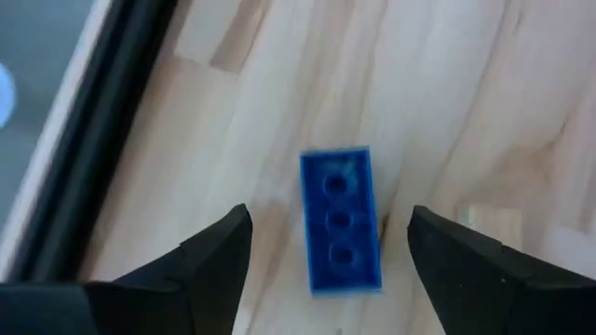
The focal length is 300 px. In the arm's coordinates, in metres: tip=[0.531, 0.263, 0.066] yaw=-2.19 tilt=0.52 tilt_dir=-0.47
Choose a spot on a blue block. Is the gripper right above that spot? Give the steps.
Blue block: pixel (338, 199)
Spot straight below the gripper: (328, 222)
Offset right in the image ~ 0.004 m
Offset up in the image ~ 0.010 m
Image right, in the arm's axes = (cos(yaw), sin(yaw)) = (cos(-2.19), sin(-2.19)) = (-0.580, -0.814)
Image up, in the arm's axes = (-sin(yaw), cos(yaw)) = (0.814, -0.580)
Move = offset right * image right + offset up * image up = 0.004 * (-0.580, -0.814) + 0.010 * (0.814, -0.580) = (0.006, -0.009) m
Goal = tip + move = (0.531, 0.263) + (0.006, -0.009) = (0.537, 0.254) m
Distance to move = sqrt(0.006**2 + (-0.009)**2) = 0.011 m
Lined up (within 0.02 m)? 0.011 < 0.02, so yes
